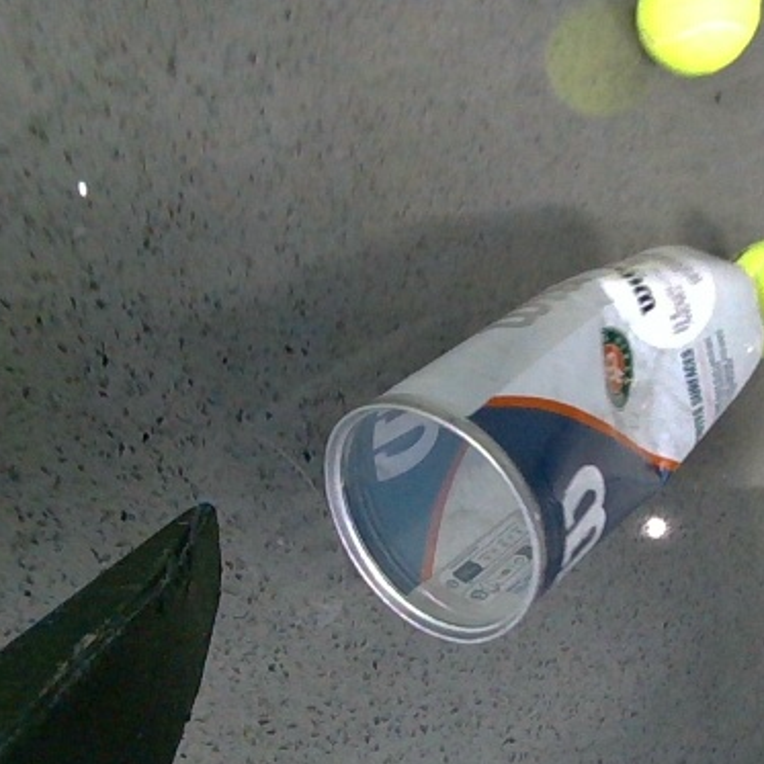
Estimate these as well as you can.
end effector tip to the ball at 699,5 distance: 0.400 m.
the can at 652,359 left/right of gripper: Right.
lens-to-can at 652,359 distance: 0.278 m.
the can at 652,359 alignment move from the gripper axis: Right: 0.053 m / down: 0.066 m.
